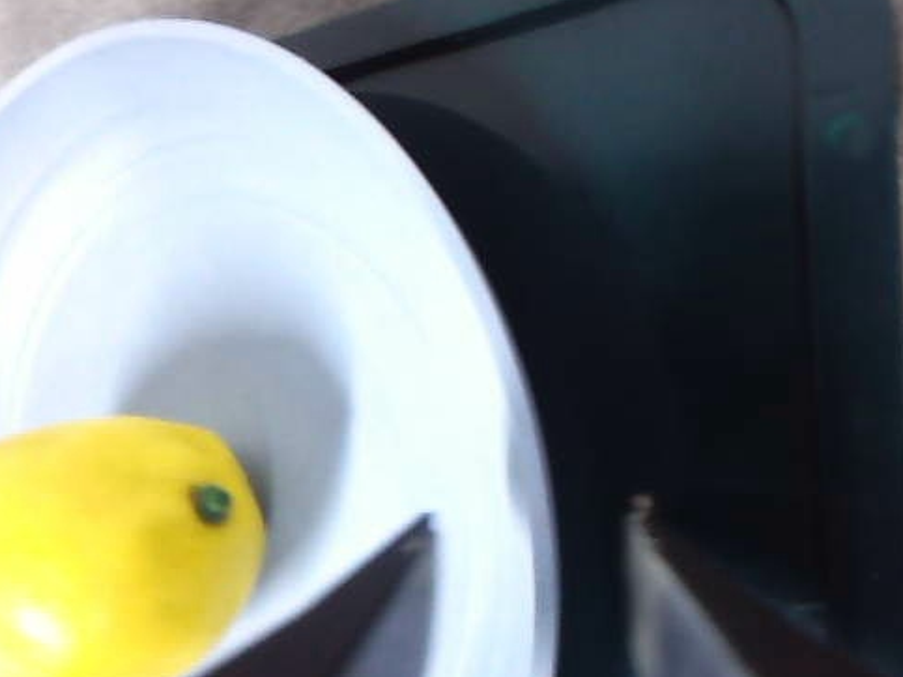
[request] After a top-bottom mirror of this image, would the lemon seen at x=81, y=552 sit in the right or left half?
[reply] left
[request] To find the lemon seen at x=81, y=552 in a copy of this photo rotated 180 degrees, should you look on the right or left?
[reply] right
